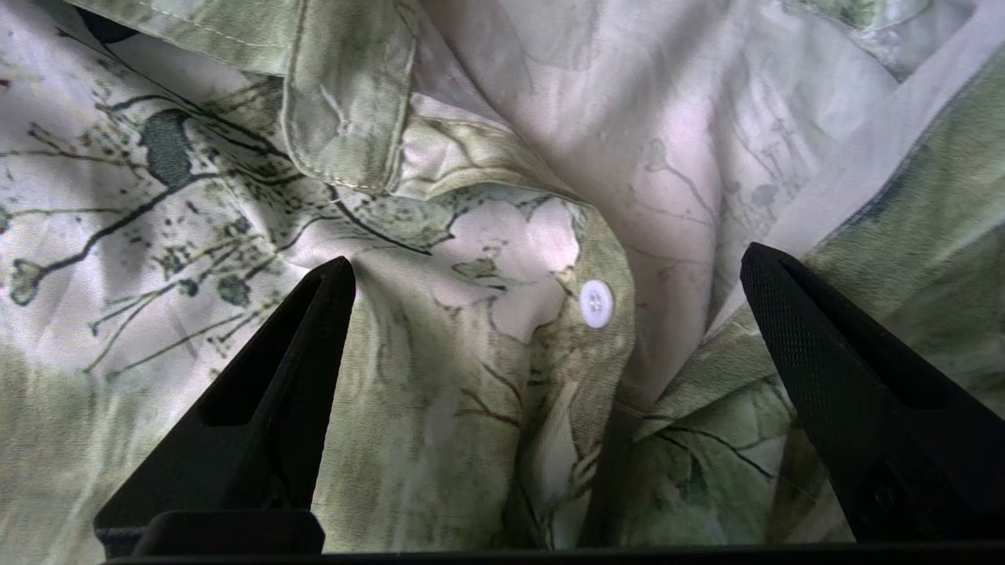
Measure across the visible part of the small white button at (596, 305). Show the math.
Actual span ≈ 1.2 cm
Endpoints: (596, 279), (596, 328)
Span in the image = 328 − 279 = 49 px
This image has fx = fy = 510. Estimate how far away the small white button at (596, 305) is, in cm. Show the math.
Depth = focal length × actual span / span in the image = 510 × 1.2 / 49 = 12.5 cm
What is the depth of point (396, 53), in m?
0.130
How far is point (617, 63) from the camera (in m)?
0.163
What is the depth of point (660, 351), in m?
0.146
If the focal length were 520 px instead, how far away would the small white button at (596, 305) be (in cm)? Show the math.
Depth = focal length × actual span / span in the image = 520 × 1.2 / 49 = 12.7 cm
